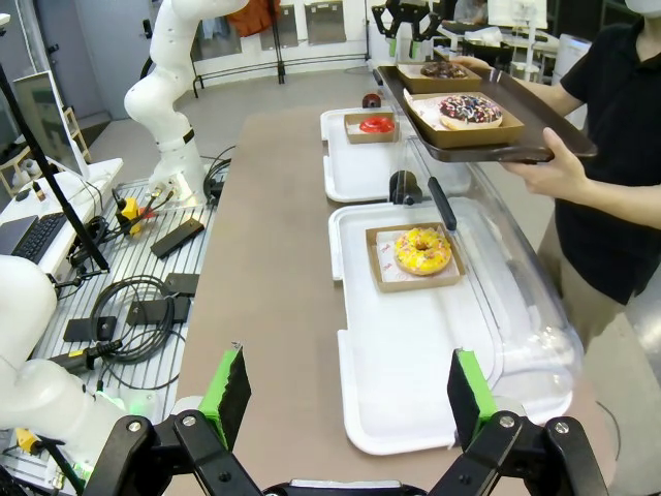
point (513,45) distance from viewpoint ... 2.534 m
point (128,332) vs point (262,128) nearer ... point (128,332)
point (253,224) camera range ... 0.744 m
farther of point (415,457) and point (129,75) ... point (129,75)
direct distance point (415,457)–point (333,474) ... 0.102 m
